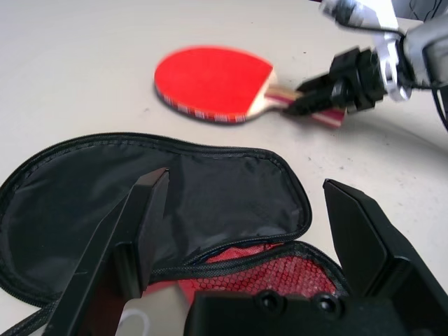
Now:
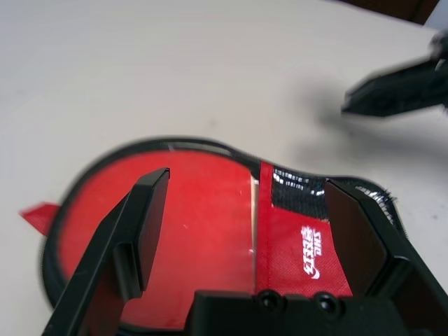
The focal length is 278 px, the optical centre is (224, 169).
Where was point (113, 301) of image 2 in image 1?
on the gripper
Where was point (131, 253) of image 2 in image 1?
on the gripper
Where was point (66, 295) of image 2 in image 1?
on the gripper
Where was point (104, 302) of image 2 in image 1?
on the gripper
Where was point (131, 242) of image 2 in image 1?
on the gripper
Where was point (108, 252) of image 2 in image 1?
on the gripper
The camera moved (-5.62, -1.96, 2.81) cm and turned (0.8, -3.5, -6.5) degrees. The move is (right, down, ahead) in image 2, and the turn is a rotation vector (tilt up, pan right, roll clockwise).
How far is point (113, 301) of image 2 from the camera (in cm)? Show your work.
Same point in image 1: it moves with the camera, so can't triangulate
Estimated depth: about 7.7 cm
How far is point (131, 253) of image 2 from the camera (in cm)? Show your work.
Same point in image 1: it moves with the camera, so can't triangulate
Estimated depth: about 7.9 cm
